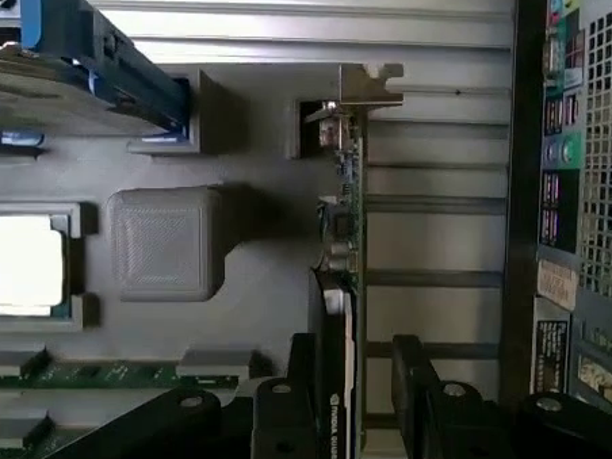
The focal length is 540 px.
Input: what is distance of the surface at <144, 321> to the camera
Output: 28.3 centimetres or so.
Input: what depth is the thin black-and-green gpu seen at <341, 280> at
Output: It's roughly 20.9 centimetres from the lens.
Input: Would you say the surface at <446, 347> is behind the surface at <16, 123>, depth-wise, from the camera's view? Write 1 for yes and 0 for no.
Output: 1
